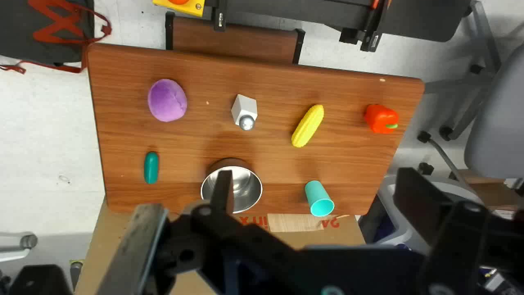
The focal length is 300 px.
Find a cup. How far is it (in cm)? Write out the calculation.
Position in the image: (319, 200)
Edges: (315, 180), (324, 216)
Size in pixels = sqrt((324 - 315)**2 + (216 - 180)**2) = 37 px
Real size ~ 7.9 cm
Distance from the camera = focal length * real size / size in pixels = 300 * 7.9 / 37 = 64.1 cm
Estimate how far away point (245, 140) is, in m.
0.58
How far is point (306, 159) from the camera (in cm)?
63.3
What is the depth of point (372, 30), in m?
0.52
